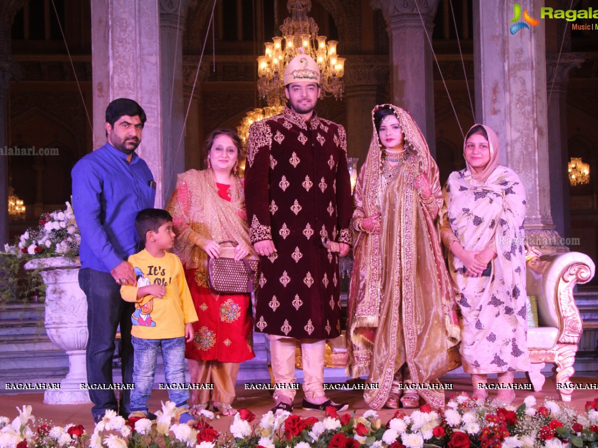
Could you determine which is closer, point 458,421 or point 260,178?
point 458,421

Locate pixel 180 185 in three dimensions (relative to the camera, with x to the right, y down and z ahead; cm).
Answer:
(-68, -22, 434)

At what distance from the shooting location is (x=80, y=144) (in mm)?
17112

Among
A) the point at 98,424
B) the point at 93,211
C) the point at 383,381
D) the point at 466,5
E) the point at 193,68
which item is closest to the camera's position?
the point at 98,424

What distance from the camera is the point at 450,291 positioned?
4347mm

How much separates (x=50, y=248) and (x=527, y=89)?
3.99m

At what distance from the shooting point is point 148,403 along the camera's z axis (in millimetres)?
4924

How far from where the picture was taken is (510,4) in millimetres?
6404

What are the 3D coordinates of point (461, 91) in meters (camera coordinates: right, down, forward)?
(3.63, -2.96, 16.90)

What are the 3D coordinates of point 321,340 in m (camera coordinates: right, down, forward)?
(0.12, 0.64, 4.18)

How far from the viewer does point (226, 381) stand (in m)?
4.32

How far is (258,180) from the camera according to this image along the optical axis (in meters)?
4.15

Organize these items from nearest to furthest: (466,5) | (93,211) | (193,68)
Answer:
(93,211) < (193,68) < (466,5)

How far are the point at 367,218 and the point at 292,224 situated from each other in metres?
0.48

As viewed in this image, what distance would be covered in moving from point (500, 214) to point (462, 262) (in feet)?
1.18

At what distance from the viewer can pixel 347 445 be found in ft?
8.59

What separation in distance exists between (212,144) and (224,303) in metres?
0.91

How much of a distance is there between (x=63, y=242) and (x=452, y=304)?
8.70 feet

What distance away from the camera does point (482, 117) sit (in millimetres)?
6453

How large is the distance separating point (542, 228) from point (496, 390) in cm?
202

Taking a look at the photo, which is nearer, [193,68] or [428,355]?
[428,355]

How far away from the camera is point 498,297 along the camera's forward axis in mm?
4379

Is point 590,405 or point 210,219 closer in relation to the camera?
point 590,405
